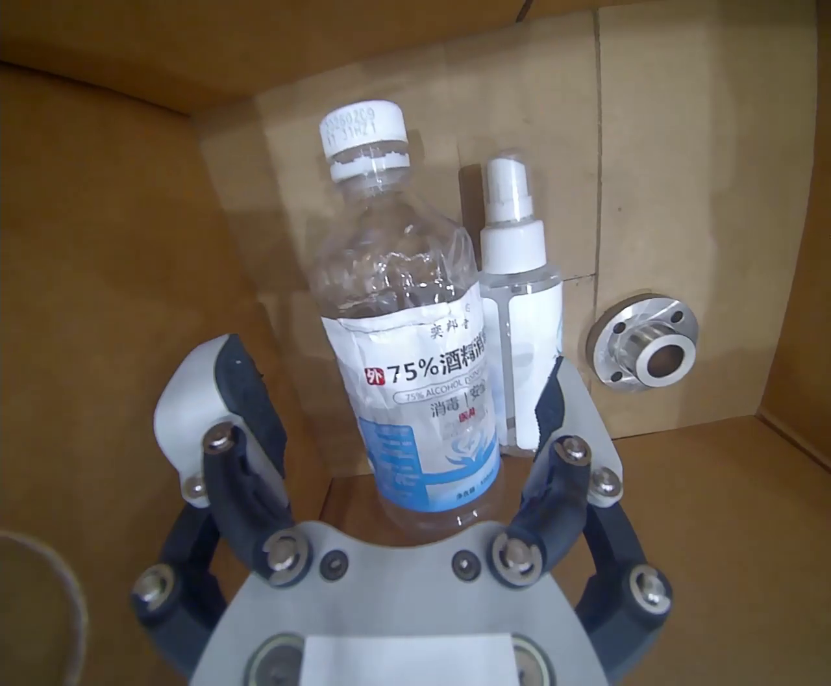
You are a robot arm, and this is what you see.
Query: If a robot asked for the item further left, in the camera's view, chose wrongly, which did it take, the round metal flange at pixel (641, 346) or the white cap at pixel (509, 201)?
A) the round metal flange
B) the white cap
Result: A
Query: The round metal flange would end up on which side, left or right, if the picture were turned through 360°?
A) right
B) left
Result: A
Query: Set down on a tray, which would leave more free space on it, the round metal flange or the white cap at pixel (509, 201)?
A) the round metal flange
B) the white cap
Result: B
Query: If someone subtracted the length of the white cap at pixel (509, 201) from the length of the round metal flange and got a positive number, did they make an error?
A) yes
B) no
Result: B
